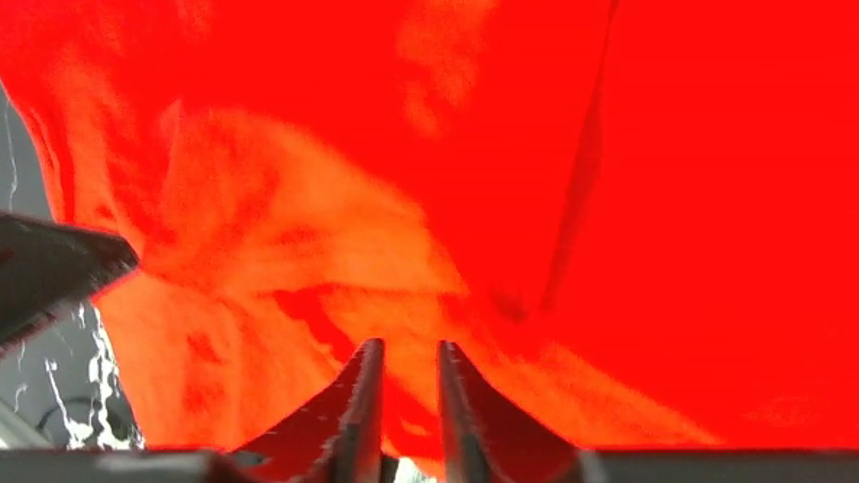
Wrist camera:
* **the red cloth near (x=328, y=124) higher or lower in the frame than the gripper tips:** Higher.
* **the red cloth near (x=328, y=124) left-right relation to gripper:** Left.
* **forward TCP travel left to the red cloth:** 0.08 m.
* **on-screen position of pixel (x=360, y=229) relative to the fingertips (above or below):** Above.
